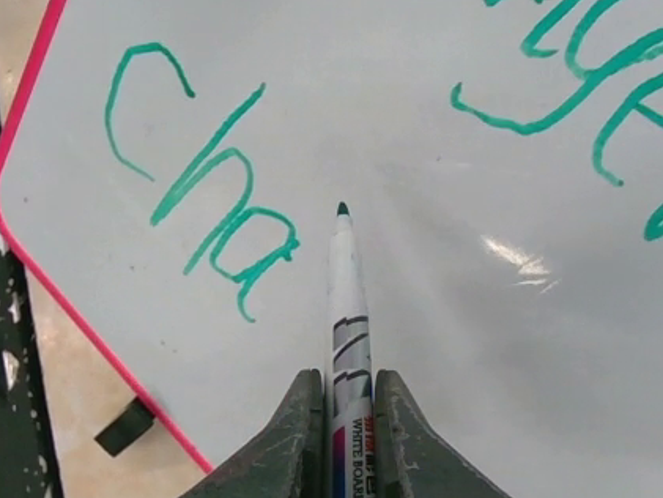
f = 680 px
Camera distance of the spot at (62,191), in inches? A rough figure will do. Its depth is about 11 inches.
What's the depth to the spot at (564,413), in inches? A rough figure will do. About 8 inches.
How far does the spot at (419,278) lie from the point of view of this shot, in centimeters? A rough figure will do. Roughly 21 centimeters.
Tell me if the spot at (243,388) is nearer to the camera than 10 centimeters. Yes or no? No
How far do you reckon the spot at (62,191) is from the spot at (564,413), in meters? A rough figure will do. Estimated: 0.21 meters.
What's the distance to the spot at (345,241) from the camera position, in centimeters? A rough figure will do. Roughly 17 centimeters.
